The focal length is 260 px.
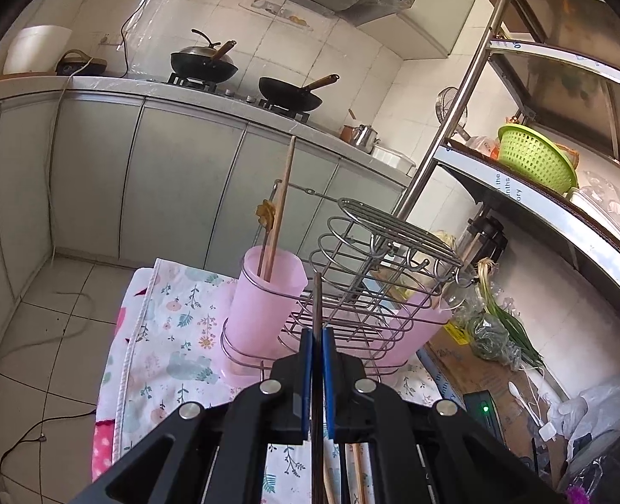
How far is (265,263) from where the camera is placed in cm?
24.3

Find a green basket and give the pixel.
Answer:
(536, 156)

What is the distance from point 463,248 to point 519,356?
14.44 inches

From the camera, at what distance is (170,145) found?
77.0 centimetres

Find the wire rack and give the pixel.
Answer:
[383,253]

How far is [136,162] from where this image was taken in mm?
751

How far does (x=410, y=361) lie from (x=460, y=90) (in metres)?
0.672

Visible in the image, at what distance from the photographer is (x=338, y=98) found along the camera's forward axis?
1.374 m

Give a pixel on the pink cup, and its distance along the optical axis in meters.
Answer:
(260, 304), 0.223 meters

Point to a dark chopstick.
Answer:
[317, 300]

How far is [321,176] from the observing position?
1.028 metres

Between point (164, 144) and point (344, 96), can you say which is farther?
point (344, 96)

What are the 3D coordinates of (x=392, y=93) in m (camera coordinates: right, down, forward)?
(0.511, -1.018, 1.376)

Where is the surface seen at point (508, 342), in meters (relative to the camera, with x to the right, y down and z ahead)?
(0.481, 0.209, 0.469)

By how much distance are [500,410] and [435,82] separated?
1.466 m

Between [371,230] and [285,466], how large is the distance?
0.260m

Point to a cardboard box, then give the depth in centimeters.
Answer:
(459, 355), 48.3 centimeters

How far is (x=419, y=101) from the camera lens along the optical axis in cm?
117.4

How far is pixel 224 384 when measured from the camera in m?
0.276

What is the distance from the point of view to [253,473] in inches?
1.70

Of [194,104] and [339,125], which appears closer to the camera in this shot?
[194,104]

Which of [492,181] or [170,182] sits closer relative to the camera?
[492,181]
